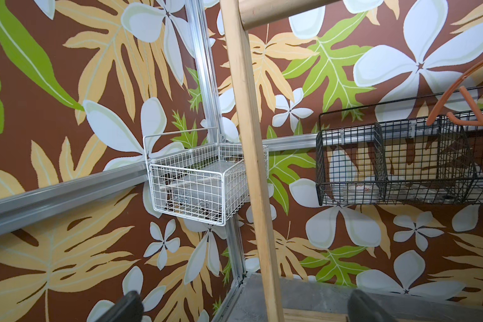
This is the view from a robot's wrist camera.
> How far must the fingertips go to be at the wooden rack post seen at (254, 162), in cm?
Approx. 17.4 cm.
